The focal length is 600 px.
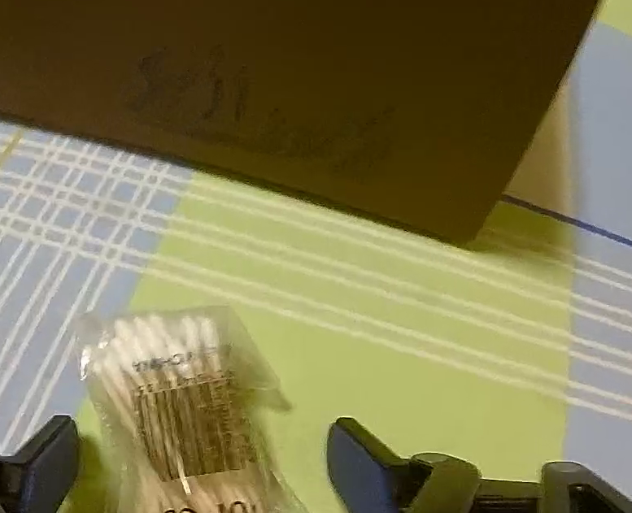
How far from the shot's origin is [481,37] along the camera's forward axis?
145 mm

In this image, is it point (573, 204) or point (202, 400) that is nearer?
point (202, 400)

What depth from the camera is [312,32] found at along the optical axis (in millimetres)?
158

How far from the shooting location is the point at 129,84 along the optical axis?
190 mm

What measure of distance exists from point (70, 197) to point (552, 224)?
7.19 inches

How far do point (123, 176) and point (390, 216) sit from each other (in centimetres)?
9.7

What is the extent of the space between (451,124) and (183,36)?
82 millimetres

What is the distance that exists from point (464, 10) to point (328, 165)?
0.075 m

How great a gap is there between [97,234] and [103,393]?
0.276ft

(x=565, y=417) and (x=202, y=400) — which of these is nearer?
(x=202, y=400)

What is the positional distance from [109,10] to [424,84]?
0.095 meters

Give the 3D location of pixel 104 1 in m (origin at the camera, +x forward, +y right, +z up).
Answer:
(0.163, -0.060, 0.077)

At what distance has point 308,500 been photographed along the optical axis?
0.155 meters

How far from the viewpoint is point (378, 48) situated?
157 mm

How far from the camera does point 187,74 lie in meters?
0.181

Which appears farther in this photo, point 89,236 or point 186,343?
point 89,236

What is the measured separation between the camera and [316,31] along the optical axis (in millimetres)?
157

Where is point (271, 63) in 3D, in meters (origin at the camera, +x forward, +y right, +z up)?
(0.170, -0.012, 0.056)

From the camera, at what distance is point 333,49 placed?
161mm

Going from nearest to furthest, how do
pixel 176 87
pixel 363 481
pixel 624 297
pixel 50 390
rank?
1. pixel 363 481
2. pixel 50 390
3. pixel 176 87
4. pixel 624 297

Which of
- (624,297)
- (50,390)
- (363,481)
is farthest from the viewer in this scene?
(624,297)

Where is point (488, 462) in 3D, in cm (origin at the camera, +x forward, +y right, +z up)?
(17.1, 5.4, -6.0)

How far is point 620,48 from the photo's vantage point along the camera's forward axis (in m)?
0.313
